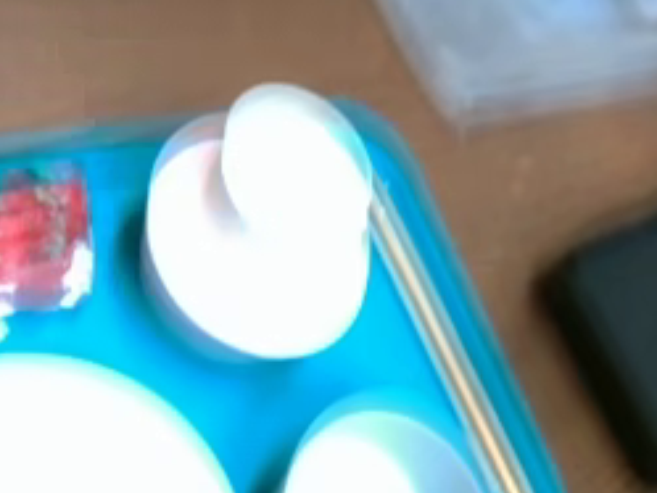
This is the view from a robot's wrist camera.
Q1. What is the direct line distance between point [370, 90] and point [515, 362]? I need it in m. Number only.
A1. 0.202

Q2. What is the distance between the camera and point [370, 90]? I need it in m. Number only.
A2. 0.575

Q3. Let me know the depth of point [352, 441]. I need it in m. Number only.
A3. 0.441

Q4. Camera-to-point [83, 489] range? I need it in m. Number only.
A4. 0.367

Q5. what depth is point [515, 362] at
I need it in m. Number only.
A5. 0.539

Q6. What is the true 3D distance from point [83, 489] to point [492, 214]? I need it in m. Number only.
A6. 0.332

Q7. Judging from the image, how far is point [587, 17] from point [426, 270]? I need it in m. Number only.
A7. 0.341

